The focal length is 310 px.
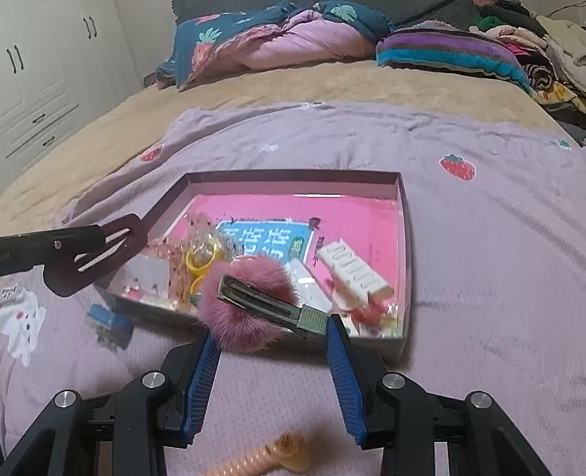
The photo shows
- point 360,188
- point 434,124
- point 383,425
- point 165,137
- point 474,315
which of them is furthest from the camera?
point 165,137

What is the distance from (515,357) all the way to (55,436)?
28.8 cm

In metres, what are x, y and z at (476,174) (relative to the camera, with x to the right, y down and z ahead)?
(0.273, -0.095, 0.387)

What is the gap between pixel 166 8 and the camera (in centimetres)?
187.1

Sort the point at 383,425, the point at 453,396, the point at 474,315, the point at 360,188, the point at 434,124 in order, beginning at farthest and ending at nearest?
the point at 434,124, the point at 360,188, the point at 474,315, the point at 453,396, the point at 383,425

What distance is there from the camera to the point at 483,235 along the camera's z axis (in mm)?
297

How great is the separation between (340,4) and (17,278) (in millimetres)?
1434

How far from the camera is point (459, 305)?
24.0cm

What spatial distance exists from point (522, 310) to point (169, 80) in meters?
1.700

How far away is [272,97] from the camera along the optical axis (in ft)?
2.685

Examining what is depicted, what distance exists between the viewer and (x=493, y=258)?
0.270 m

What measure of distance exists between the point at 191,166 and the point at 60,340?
345mm

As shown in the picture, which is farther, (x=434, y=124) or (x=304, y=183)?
(x=434, y=124)

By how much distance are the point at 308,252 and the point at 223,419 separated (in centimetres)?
18.5

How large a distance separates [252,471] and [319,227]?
26.0cm

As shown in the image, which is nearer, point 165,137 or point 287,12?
point 165,137

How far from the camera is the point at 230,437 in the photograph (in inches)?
7.38

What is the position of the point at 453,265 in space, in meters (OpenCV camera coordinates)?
(0.162, 0.026, 0.275)

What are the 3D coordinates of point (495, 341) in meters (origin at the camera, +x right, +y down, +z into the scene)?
(0.173, 0.085, 0.206)

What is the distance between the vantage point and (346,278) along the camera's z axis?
0.785 ft

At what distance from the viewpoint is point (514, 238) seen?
0.284m

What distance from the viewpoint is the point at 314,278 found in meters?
0.267

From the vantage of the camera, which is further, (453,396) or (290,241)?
(290,241)
